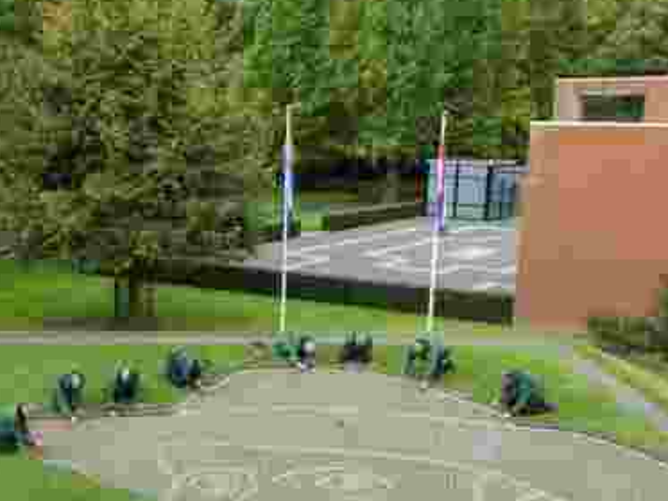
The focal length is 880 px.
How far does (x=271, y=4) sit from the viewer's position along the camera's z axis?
67.3 metres

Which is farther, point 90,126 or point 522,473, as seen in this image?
point 90,126

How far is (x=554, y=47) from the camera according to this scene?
7370 centimetres

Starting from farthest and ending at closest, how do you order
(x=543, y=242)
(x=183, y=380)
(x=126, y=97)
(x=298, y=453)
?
(x=543, y=242), (x=126, y=97), (x=183, y=380), (x=298, y=453)

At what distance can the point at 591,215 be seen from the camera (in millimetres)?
31343

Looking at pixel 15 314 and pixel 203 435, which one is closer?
pixel 203 435

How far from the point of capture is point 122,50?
26129 millimetres

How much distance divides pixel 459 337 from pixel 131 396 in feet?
38.3

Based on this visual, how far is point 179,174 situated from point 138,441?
10460 millimetres

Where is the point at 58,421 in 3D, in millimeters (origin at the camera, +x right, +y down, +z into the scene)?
(-6189, 3859, 18841)

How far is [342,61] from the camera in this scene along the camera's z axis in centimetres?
6754

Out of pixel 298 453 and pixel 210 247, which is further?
pixel 210 247

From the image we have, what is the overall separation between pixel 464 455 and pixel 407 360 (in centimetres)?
563

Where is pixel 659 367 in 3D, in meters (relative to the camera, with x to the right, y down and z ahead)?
(8.50, 3.24, 26.63)

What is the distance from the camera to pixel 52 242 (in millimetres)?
25729

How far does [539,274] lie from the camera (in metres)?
32.1

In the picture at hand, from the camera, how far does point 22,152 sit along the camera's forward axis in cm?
2619

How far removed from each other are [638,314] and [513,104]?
41.3 meters

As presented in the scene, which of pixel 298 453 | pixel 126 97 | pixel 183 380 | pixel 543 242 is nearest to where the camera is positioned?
pixel 298 453

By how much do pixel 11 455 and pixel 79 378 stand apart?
9.81ft

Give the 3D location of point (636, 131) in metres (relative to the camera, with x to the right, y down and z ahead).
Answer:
(9.01, -3.69, 30.48)

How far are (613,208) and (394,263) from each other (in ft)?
47.4

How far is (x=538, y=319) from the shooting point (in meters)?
32.2
